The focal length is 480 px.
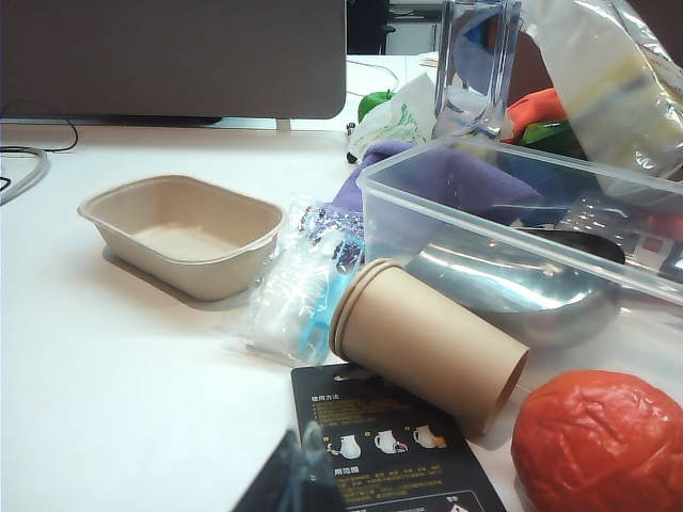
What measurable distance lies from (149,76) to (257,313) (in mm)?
583

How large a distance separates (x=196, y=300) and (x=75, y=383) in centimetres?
10.5

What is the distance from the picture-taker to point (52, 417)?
289mm

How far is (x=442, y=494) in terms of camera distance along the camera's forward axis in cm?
23.7

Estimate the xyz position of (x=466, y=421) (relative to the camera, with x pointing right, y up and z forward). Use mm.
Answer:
(64, -91, 269)

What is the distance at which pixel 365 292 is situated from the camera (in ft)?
0.92

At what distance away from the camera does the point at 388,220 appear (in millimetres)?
328

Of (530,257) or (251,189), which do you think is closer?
(530,257)

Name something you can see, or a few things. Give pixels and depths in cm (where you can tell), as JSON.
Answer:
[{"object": "transparent plastic box", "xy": [503, 206]}, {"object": "beige tray", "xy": [180, 228], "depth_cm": 49.0}, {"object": "toppled paper cup", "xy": [426, 344], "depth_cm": 26.6}, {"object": "metal ice scoop", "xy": [509, 285], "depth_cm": 28.0}]

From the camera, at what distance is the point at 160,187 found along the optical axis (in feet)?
1.59

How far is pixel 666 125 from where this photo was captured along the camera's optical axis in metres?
0.35

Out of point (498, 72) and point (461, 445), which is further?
point (498, 72)

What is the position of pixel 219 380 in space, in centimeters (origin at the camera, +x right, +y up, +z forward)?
(-8.5, -8.0, 31.5)

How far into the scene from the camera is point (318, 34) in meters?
0.70

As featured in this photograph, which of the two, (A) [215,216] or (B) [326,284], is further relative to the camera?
(A) [215,216]

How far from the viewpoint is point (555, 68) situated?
16.99 inches

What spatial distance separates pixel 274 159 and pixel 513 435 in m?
0.53

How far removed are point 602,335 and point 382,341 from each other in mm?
115
